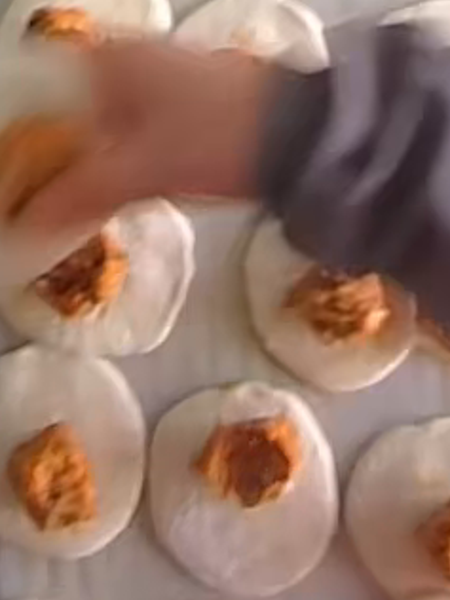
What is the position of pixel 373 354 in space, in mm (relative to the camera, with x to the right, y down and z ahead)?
(72, 25, 535)

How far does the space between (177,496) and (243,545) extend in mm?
39

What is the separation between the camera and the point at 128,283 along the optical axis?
0.525 metres

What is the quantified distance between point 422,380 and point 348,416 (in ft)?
0.133

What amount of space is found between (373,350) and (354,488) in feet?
0.223

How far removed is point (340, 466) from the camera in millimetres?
542

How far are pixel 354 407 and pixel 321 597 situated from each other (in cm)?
9.5

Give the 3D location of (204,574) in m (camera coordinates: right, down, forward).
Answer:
(-0.011, 0.130, 0.537)

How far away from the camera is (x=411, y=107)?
33.3cm

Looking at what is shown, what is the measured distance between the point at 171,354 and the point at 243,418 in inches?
1.87

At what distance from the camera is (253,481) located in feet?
1.661

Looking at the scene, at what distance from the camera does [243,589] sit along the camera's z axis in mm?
538

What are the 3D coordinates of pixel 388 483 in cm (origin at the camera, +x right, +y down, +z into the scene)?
(7.9, 8.7, 54.1)

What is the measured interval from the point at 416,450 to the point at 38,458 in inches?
7.21

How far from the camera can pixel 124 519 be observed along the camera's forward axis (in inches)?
21.20

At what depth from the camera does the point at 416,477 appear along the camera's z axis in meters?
0.539

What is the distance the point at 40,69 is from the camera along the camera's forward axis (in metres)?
0.381

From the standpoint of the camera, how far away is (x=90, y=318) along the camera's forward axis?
52.6 centimetres
